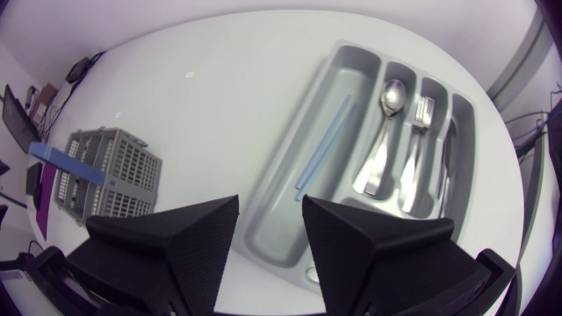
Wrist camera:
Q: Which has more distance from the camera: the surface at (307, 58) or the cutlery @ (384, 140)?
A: the surface at (307, 58)
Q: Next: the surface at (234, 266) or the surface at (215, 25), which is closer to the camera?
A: the surface at (234, 266)
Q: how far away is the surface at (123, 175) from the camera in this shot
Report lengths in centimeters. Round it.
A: 22 cm
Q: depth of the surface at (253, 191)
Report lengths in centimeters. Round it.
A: 27 cm
